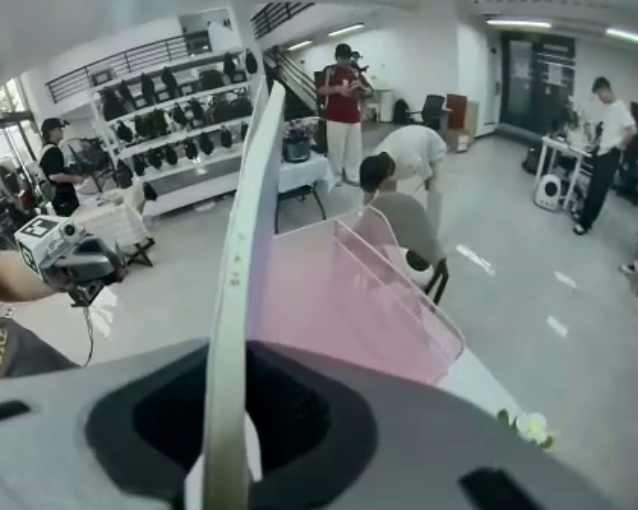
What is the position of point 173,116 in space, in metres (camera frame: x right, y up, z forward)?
(-1.499, 1.543, 1.872)

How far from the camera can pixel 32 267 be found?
16.7 centimetres

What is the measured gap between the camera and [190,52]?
5.103 m

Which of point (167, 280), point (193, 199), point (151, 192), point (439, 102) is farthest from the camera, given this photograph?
point (439, 102)

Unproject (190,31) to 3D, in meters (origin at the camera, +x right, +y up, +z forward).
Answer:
(-3.732, 7.741, 4.800)

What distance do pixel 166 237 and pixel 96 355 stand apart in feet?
4.852

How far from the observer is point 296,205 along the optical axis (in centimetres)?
271.8

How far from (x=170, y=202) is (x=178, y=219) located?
0.282m

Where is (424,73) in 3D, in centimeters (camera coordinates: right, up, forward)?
(230.4, 334.7, 377.6)

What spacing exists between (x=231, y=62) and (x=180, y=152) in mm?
1231

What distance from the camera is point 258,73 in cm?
223.3

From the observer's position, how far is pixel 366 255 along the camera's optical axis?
43.2 centimetres

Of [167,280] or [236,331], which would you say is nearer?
[236,331]

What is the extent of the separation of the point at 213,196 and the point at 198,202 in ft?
0.752

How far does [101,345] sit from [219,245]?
145.3cm

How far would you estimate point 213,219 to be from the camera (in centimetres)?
249.9

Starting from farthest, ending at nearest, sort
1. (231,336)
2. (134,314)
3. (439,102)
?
(439,102), (134,314), (231,336)

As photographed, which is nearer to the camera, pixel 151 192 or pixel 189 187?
pixel 151 192

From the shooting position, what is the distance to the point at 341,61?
2391 mm

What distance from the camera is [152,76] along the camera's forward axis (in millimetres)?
1569

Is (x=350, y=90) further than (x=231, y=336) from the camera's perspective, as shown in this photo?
Yes

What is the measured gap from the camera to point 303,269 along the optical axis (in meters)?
0.434

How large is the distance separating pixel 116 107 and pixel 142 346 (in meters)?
2.487
